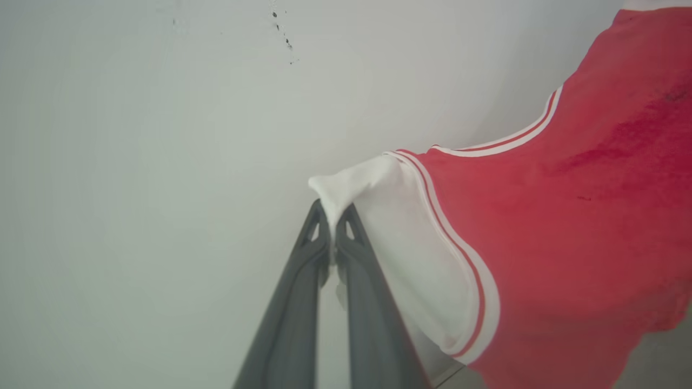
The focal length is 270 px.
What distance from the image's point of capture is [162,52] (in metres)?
0.25

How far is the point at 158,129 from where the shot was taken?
26.7 centimetres

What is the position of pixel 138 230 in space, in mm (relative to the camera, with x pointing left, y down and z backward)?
(226, 50, -285)

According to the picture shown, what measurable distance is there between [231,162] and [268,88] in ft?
0.31

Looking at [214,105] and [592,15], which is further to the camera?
[592,15]

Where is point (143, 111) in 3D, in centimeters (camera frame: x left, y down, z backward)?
(20.1, -7.3, -25.9)

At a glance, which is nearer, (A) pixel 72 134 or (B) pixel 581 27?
(A) pixel 72 134

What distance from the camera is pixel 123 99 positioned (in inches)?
9.86

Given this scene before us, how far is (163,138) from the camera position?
0.27 meters

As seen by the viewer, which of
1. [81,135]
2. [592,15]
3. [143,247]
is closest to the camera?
[81,135]

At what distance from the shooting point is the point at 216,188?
1.007 feet

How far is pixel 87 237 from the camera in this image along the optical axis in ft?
0.88

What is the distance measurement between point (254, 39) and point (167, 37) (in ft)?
0.27

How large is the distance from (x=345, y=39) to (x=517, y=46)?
0.29 m

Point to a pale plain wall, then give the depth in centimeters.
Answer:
(134, 161), 26.4 centimeters

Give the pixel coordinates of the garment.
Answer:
(567, 227)

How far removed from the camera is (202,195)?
0.30 m

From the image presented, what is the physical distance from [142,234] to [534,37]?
606mm

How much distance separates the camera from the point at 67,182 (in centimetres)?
25.6
